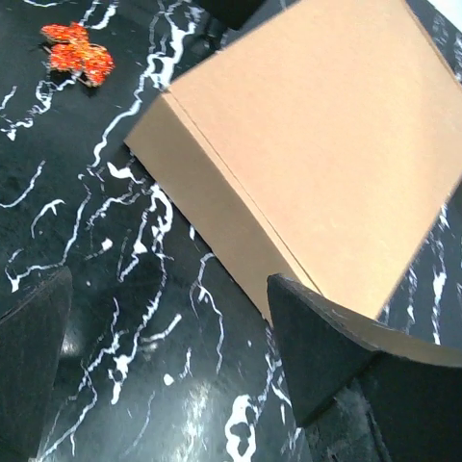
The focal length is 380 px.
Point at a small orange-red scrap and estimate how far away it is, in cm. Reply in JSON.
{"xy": [79, 53], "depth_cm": 23.5}
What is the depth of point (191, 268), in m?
0.248
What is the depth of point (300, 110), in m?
0.230
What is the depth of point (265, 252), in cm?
21.5
